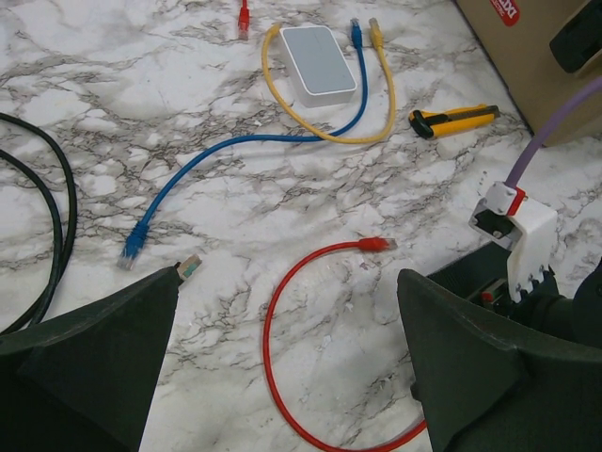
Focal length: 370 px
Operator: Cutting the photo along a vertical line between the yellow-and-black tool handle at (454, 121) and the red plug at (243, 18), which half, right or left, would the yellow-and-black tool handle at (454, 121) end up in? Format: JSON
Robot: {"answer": "right"}
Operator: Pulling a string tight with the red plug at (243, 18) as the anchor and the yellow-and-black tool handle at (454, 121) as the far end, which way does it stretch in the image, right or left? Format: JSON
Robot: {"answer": "right"}
